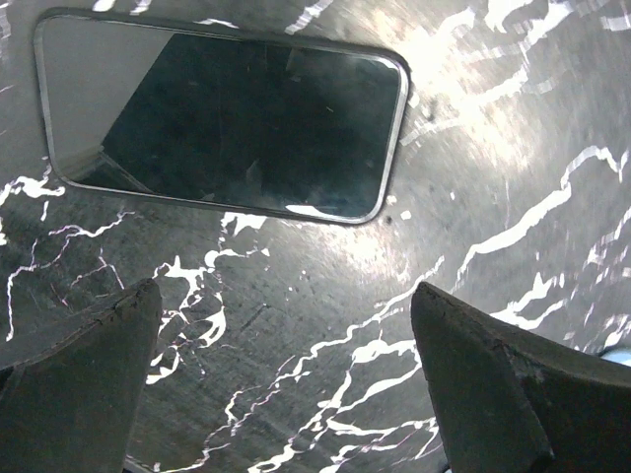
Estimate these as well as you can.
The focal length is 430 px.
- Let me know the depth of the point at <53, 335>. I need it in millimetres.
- The camera is 92 millimetres from the point at <53, 335>.
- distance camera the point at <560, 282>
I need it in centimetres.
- 22.2 centimetres.
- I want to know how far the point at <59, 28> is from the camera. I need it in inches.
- 6.4 inches from the camera.
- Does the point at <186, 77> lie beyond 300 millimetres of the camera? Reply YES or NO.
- NO.
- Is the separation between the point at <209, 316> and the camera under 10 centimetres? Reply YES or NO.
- NO.
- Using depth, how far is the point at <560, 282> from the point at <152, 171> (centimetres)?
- Best guess: 20.6 centimetres.
